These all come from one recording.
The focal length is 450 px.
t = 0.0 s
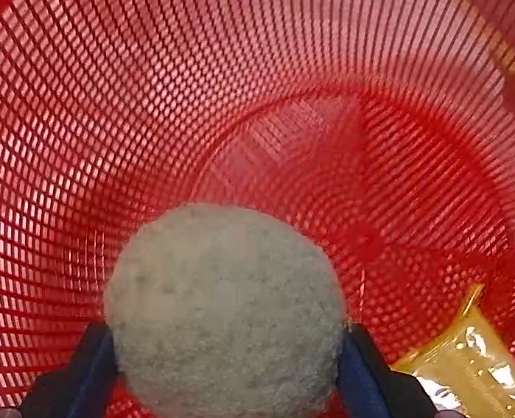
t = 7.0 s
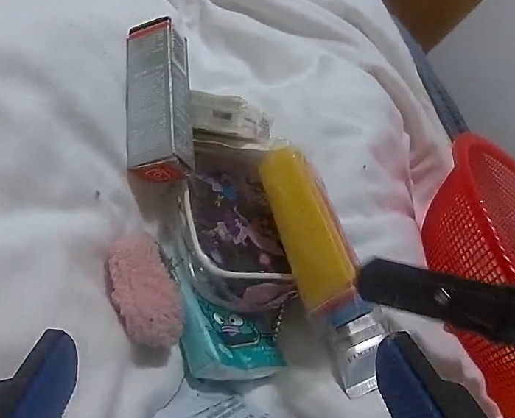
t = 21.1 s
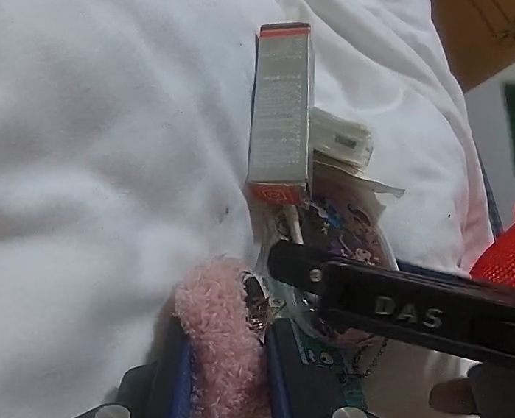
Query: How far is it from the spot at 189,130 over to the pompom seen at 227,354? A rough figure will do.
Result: Around 8 cm
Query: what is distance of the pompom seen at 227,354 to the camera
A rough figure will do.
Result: Around 11 cm
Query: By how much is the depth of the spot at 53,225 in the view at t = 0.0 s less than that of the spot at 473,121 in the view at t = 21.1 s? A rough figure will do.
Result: 170 cm
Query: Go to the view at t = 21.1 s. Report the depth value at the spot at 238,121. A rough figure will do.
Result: Around 20 cm
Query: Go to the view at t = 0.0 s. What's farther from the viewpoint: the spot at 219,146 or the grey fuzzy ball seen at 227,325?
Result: The spot at 219,146
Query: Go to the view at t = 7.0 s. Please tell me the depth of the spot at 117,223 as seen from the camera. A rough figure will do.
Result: Around 20 cm
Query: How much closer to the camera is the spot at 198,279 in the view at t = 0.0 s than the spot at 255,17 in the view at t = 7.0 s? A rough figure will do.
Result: 35 cm
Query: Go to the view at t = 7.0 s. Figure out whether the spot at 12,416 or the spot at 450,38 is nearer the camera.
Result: The spot at 12,416
